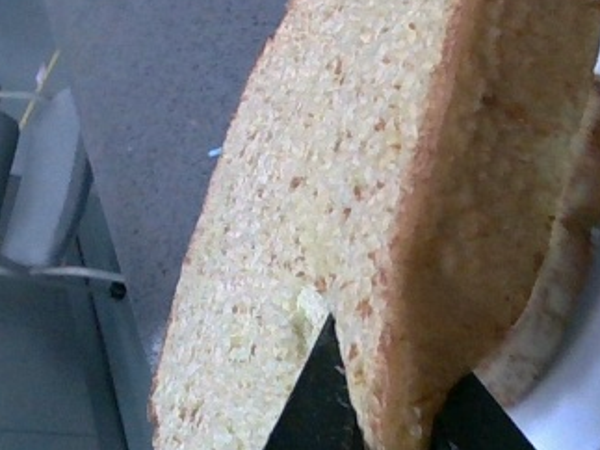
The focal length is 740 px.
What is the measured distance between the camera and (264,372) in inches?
4.74

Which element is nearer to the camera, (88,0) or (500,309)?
(500,309)

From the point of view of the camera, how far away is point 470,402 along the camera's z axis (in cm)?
7.8

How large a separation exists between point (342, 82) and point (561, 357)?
0.440 ft

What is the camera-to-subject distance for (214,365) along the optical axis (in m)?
0.149

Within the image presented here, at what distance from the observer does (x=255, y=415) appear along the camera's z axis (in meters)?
0.120

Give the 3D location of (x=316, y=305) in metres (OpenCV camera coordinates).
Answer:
(0.002, 0.011, 0.100)

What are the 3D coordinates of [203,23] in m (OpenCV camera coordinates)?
(-0.066, -0.138, 0.498)

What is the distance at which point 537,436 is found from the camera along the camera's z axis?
0.209m

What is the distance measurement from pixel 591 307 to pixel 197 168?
0.288 metres

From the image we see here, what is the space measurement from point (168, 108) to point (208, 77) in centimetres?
5.1

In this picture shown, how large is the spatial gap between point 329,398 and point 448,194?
25 millimetres

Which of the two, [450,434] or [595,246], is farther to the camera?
[595,246]

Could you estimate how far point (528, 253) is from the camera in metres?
0.076

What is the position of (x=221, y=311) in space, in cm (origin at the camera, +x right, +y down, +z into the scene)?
(-1.6, 1.8, 15.4)

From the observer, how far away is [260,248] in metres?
0.140

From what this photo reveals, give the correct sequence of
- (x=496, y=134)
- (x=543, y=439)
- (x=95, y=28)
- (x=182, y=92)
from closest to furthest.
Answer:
(x=496, y=134) < (x=543, y=439) < (x=182, y=92) < (x=95, y=28)

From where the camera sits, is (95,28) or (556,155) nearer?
(556,155)

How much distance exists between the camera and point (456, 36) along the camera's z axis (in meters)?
0.075

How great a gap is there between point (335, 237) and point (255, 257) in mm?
49

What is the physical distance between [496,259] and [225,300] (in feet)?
0.283

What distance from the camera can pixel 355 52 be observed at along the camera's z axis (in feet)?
0.366

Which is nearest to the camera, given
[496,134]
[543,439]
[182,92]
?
[496,134]
